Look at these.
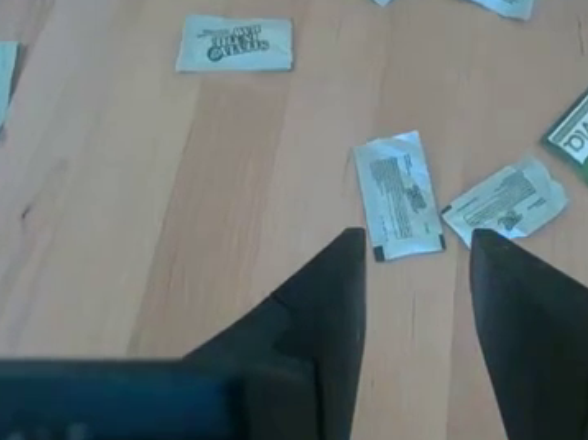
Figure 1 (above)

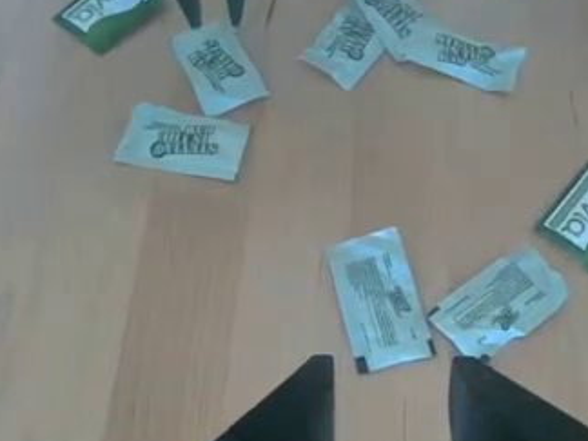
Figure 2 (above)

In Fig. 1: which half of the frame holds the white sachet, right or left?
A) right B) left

A

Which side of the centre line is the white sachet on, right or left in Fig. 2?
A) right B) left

B

